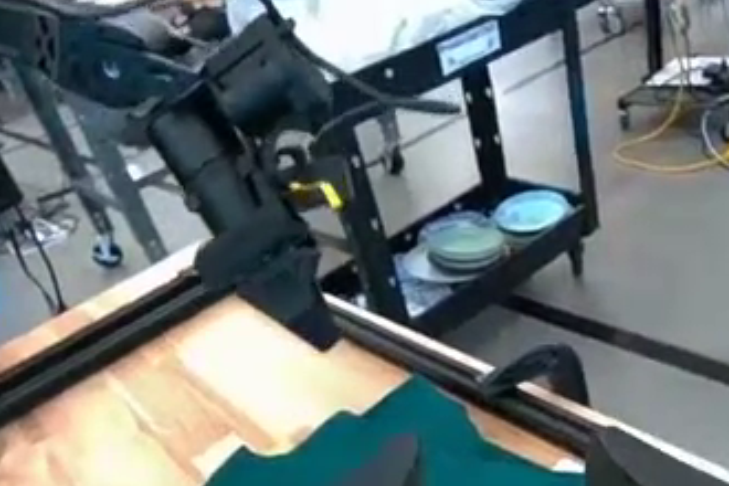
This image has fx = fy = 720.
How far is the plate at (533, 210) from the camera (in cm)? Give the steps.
True span ≈ 22.1 cm
Edges: (493, 212), (568, 212)
Span in the image = 568 - 493 = 75 px
Depth = focal length * true span / span in the image = 720 * 22.1 / 75 = 212.2 cm
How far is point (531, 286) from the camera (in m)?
2.264
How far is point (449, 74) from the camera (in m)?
1.635
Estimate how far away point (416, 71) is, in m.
1.577
